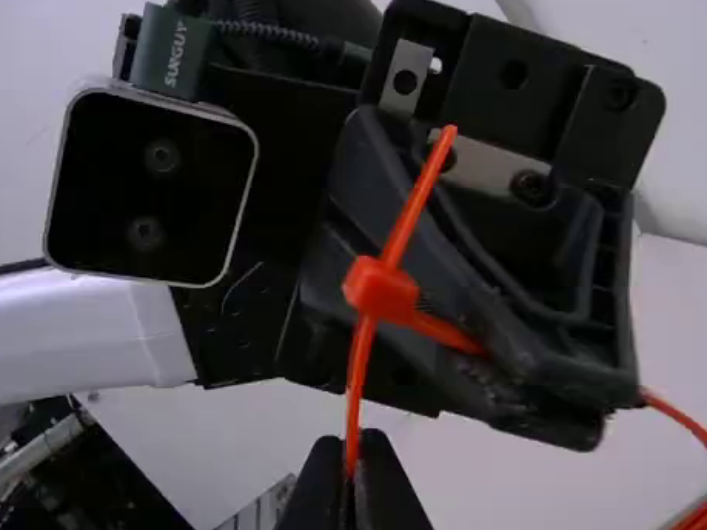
Ranking the spot at pixel (399, 228) and the spot at pixel (345, 2) by distance from the camera, which comes out farther?
A. the spot at pixel (345, 2)
B. the spot at pixel (399, 228)
Answer: A. the spot at pixel (345, 2)
Ranking the spot at pixel (576, 507) and the spot at pixel (447, 253) by distance from the camera, which comes out farther?
A. the spot at pixel (447, 253)
B. the spot at pixel (576, 507)
Answer: B. the spot at pixel (576, 507)
Ranking the spot at pixel (655, 267) and the spot at pixel (607, 288) by distance from the camera, which comes out farther?
A. the spot at pixel (607, 288)
B. the spot at pixel (655, 267)
Answer: B. the spot at pixel (655, 267)
From where this photo was taken, how far away is the spot at pixel (242, 184)?
A. 36.5 cm
B. 14.2 cm
C. 58.6 cm
D. 22.8 cm
Answer: B. 14.2 cm
How distant is the spot at pixel (576, 507) from the spot at pixel (242, 184)?
A. 52.8 cm
B. 104.8 cm
Answer: A. 52.8 cm
Distance of the spot at pixel (607, 288) relative to the spot at pixel (399, 228)?
A. 1.3 cm
B. 3.7 cm
C. 2.2 cm
D. 6.1 cm
Answer: B. 3.7 cm
